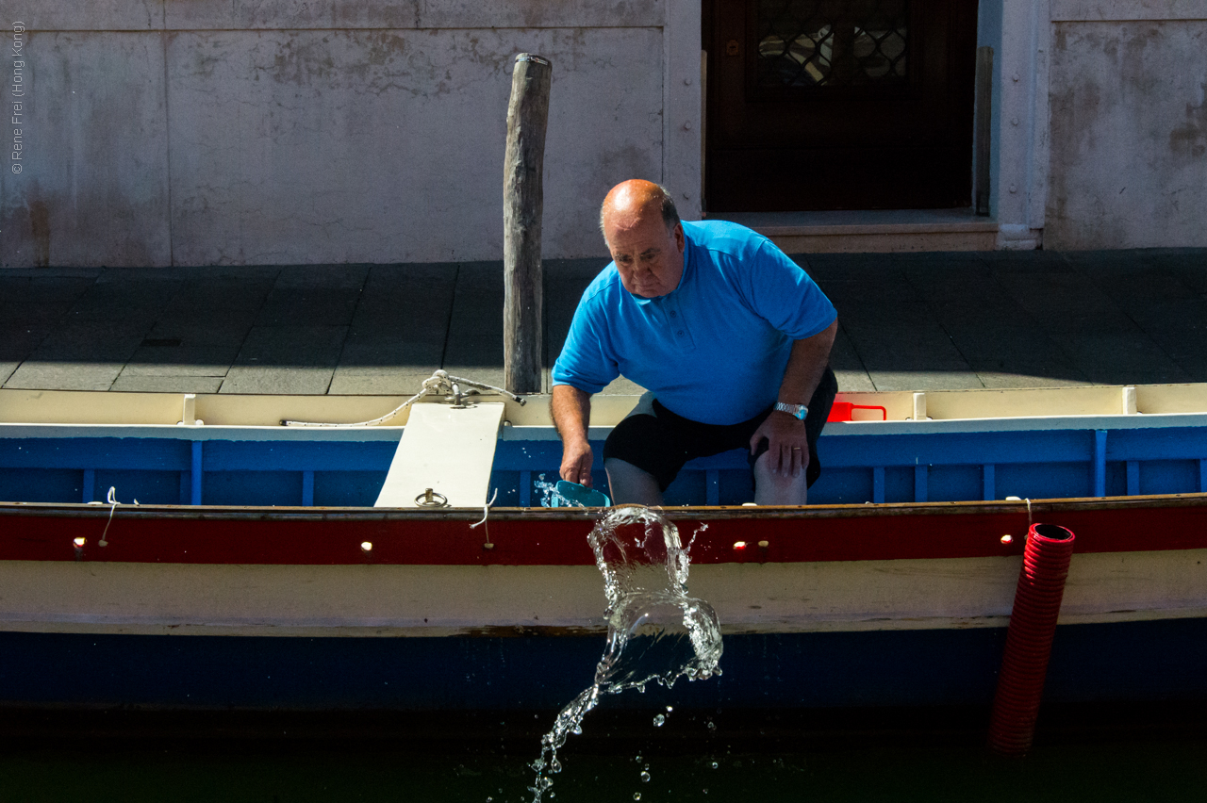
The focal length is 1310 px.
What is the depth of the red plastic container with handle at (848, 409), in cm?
489.1
